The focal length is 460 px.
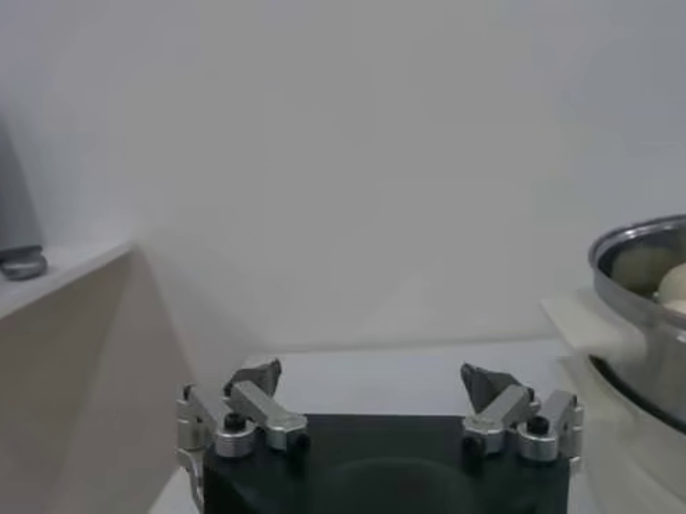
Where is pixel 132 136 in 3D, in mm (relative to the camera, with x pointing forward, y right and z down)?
(701, -318, -182)

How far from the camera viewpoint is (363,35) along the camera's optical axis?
23.85 inches

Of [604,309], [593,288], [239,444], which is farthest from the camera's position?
[593,288]

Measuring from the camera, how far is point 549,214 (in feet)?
2.057

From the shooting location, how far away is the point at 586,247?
2.072ft

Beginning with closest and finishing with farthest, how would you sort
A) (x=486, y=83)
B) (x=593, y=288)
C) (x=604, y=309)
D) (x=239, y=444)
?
(x=239, y=444)
(x=604, y=309)
(x=593, y=288)
(x=486, y=83)

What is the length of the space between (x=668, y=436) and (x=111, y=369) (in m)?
0.837

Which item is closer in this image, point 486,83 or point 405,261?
point 486,83

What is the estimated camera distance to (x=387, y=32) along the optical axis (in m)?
0.600

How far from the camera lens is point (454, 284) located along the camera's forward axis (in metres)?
0.676

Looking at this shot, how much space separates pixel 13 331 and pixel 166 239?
0.377 meters

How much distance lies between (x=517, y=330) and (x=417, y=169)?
28.2 centimetres

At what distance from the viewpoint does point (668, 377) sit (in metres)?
0.265

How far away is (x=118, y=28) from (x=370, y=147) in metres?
0.400

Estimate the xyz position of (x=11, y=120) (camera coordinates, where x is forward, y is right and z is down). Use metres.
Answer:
(0.730, -0.519, -0.213)

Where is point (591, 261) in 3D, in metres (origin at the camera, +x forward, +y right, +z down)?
(0.347, 0.192, 0.004)

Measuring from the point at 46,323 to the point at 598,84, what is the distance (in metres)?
0.954

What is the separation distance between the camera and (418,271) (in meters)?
0.680

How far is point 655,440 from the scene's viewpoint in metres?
0.284

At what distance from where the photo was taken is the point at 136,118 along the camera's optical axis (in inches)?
27.26

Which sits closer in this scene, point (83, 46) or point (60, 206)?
point (83, 46)

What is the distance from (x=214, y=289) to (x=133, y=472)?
0.442 m

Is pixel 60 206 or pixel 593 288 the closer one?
pixel 593 288
